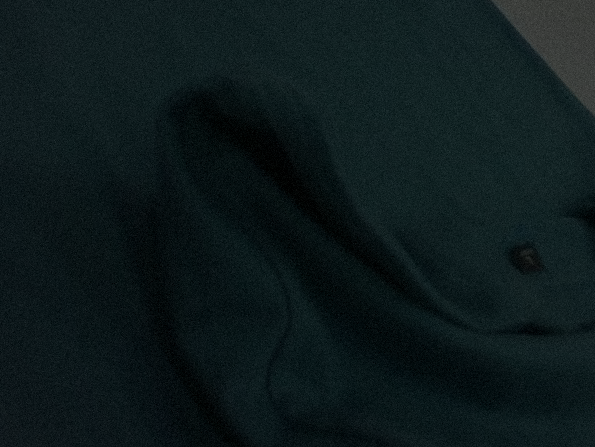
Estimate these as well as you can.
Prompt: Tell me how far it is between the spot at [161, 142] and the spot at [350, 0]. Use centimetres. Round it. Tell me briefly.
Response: roughly 24 centimetres

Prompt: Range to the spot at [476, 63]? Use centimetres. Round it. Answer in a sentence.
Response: I'd say 53 centimetres.

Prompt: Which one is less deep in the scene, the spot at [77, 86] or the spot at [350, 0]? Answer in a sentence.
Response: The spot at [77, 86] is closest.

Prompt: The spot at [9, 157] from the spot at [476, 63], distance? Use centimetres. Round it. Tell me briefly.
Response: Roughly 34 centimetres in a straight line.

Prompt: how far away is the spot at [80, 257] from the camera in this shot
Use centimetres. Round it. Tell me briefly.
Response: Maybe 25 centimetres.

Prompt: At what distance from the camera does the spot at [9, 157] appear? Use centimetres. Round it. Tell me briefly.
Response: About 26 centimetres.

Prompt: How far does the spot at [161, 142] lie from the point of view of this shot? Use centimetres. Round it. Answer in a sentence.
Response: The depth is 28 centimetres.

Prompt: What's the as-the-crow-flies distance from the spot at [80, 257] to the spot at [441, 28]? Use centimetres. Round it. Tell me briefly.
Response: Roughly 34 centimetres in a straight line.

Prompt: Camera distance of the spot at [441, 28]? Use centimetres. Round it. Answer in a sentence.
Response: It's 53 centimetres away.

